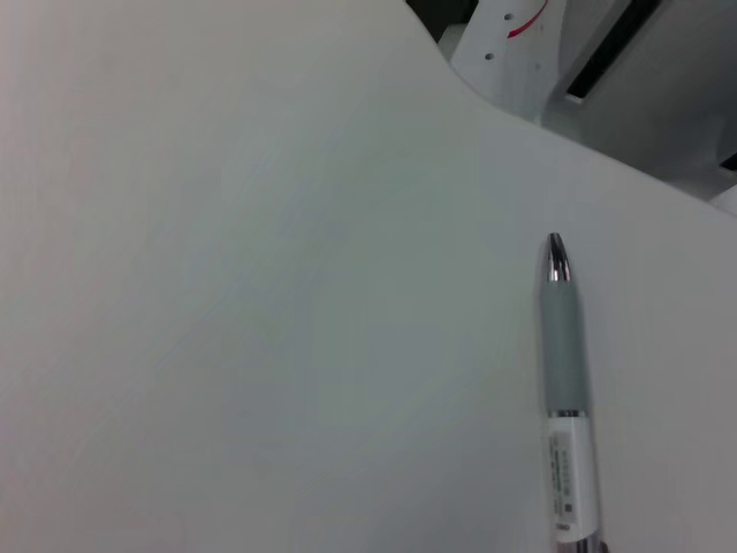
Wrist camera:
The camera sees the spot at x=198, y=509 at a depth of 0.193 metres.
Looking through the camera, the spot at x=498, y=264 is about 0.219 metres away.
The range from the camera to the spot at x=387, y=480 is 0.199 metres.
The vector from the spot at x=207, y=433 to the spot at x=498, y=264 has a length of 0.101 metres.
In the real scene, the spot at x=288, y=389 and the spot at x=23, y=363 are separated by 0.074 metres, point to point.
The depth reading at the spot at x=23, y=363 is 0.198 metres.
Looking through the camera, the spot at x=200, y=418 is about 0.199 metres away.
